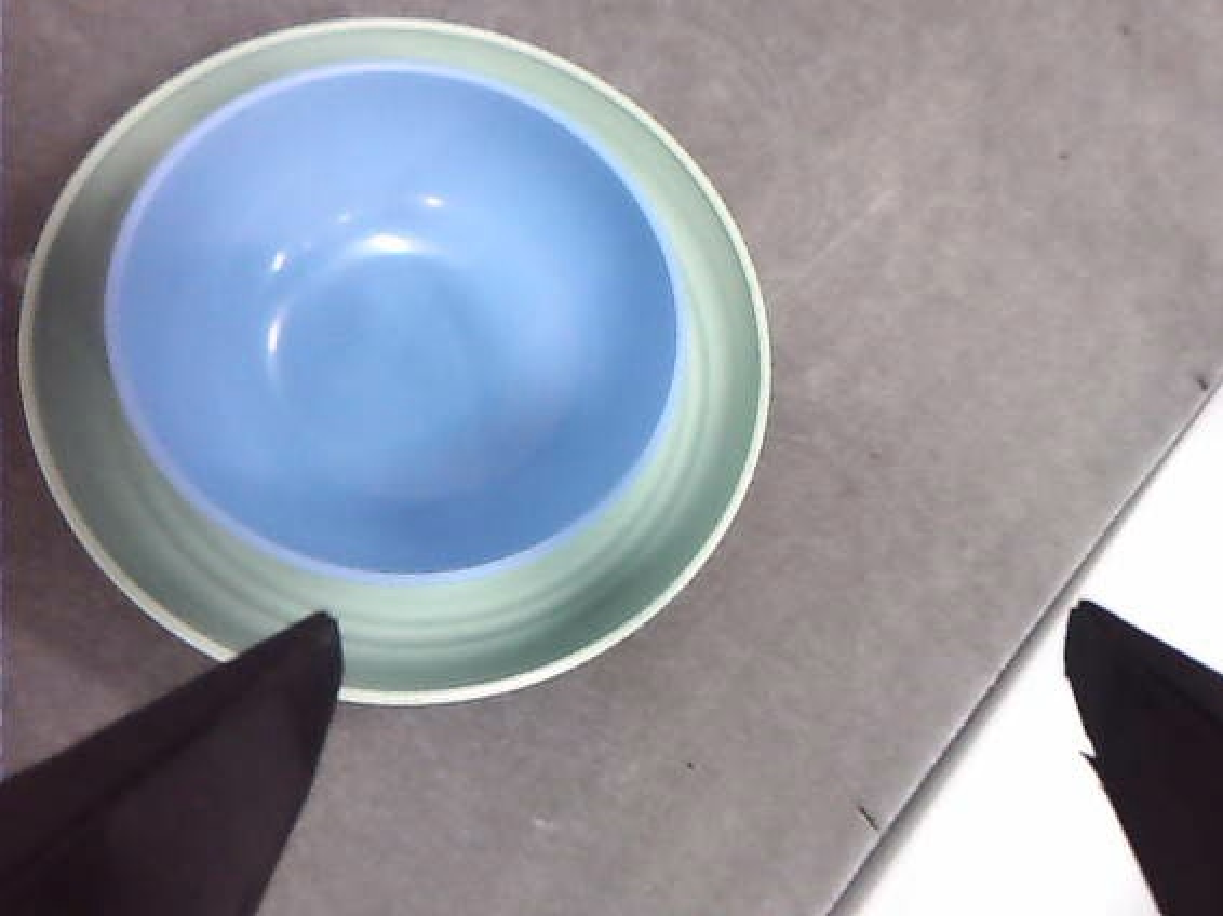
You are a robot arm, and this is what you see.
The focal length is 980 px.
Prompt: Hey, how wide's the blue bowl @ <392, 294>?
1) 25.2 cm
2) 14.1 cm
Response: 2)

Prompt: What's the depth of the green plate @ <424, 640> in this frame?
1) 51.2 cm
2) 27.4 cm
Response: 2)

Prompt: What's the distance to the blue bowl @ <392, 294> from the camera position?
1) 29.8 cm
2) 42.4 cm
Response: 1)

